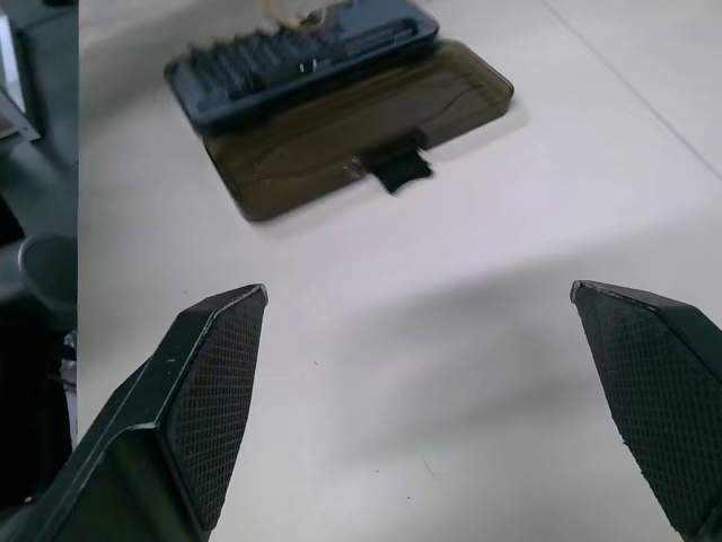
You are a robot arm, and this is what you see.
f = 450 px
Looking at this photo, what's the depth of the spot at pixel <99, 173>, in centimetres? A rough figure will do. 30
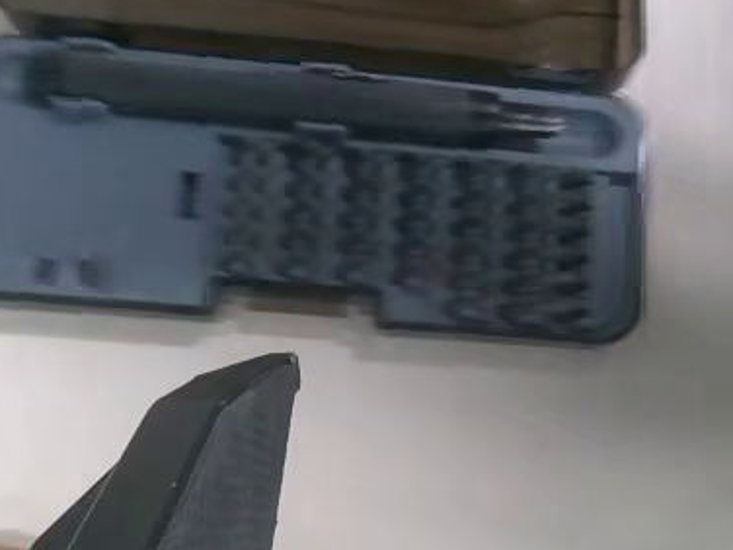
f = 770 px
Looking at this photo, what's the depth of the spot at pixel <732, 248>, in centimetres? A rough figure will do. 24
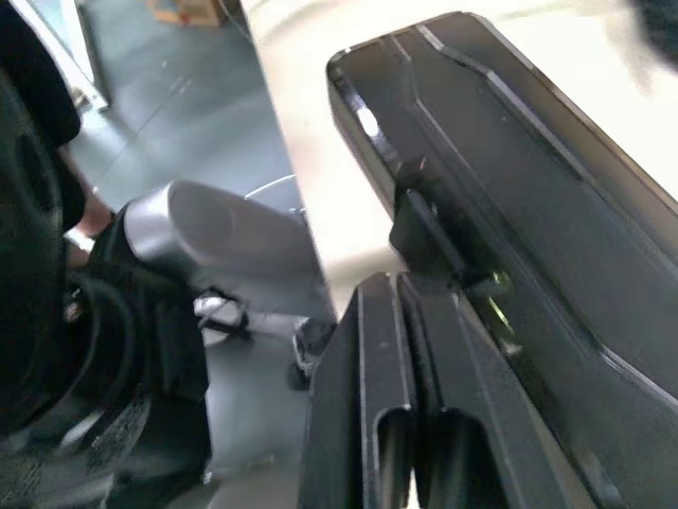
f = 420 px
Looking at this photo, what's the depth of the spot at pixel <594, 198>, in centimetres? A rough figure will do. 12
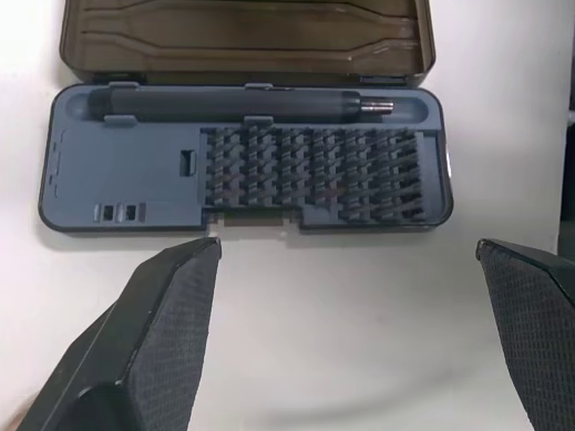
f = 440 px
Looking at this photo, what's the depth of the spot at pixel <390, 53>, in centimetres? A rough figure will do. 25
